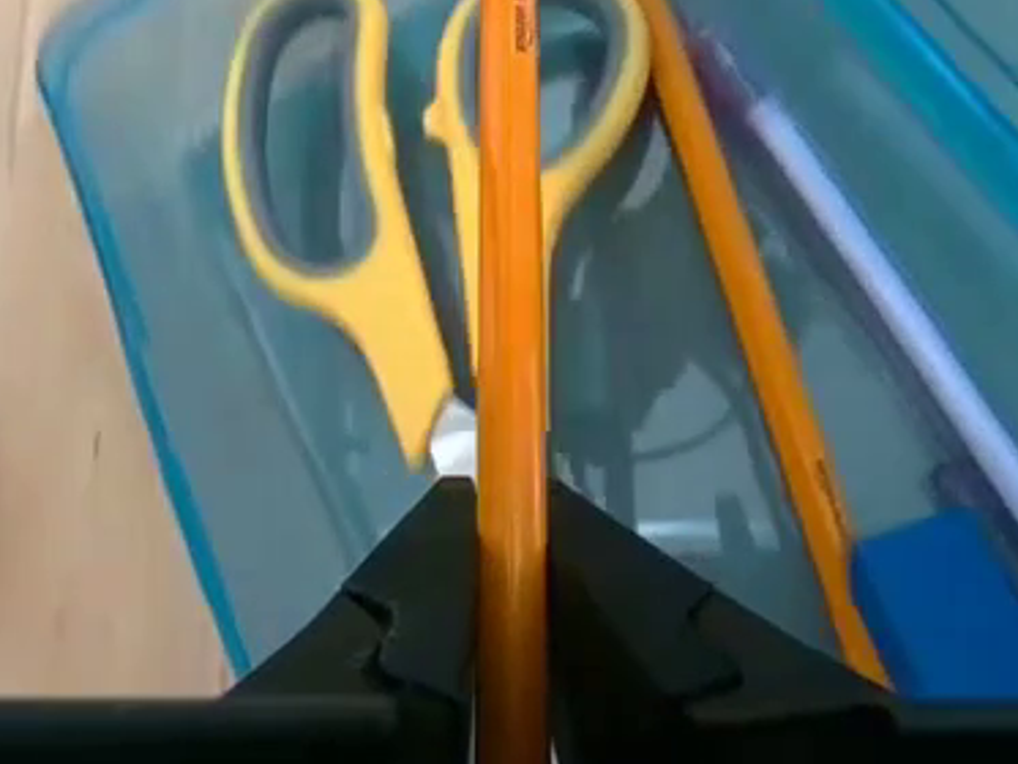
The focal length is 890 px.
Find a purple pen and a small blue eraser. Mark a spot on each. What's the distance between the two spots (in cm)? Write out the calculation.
Purple pen: pixel (926, 356), depth ≈ 13.8 cm
Small blue eraser: pixel (964, 607), depth ≈ 12.3 cm
Offset across the image ≈ 3.5 cm
Depth offset = 13.8 - 12.3 = 1.5 cm
Straight-line distance = sqrt(offset across the image^2 + depth offset^2) = sqrt(3.5^2 + 1.5^2) = 3.8 cm
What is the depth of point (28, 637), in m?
0.179
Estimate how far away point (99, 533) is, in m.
0.180
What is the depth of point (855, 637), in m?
0.128
